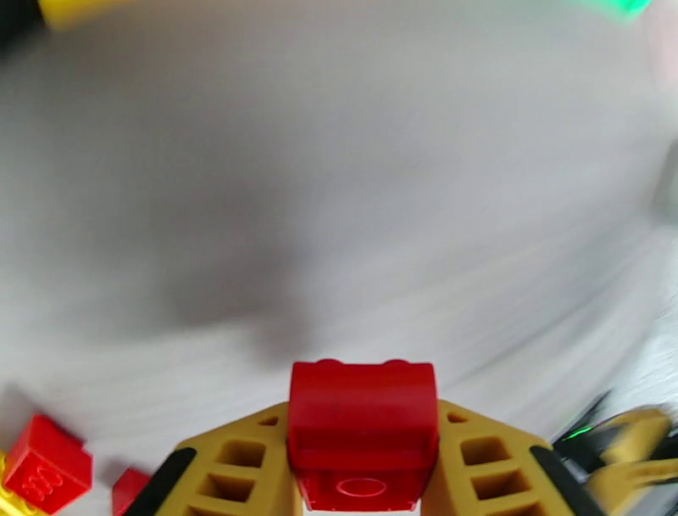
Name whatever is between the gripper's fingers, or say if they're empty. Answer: A red toy brick
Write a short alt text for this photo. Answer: A yellow robotic gripper at work above a pale surface with colourful toy blocks around the edges.
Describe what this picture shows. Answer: Seen from above, yellow gripper fingers with black parts grasp a red toy brick over a blurry light grey surface, with more red and yellow blocks at the lower left, bits of yellow and green at the top, and another yellow and black mechanical part at the lower right.
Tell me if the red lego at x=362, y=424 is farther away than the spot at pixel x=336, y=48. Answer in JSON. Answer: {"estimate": false}
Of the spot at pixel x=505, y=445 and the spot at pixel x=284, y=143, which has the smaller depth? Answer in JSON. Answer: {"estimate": "spot at pixel x=505, y=445"}
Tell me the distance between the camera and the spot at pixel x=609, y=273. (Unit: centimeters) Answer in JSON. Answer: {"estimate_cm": 23.9}
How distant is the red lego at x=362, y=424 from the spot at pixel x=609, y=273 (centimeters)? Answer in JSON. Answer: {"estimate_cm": 27.9}
